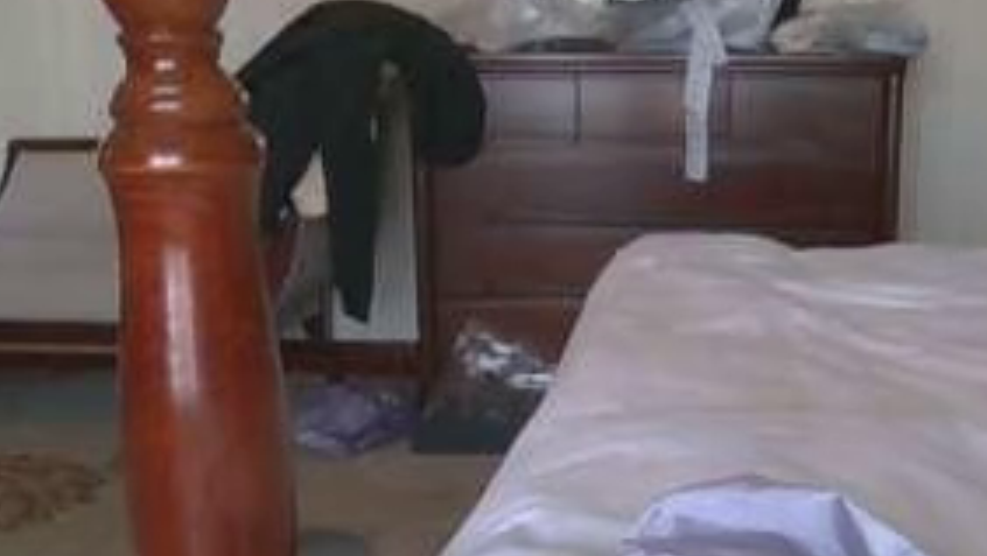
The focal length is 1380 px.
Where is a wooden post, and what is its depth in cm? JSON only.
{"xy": [180, 159], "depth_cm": 74.2}
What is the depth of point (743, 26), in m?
3.260
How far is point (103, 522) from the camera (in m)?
2.666
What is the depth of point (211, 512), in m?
0.791
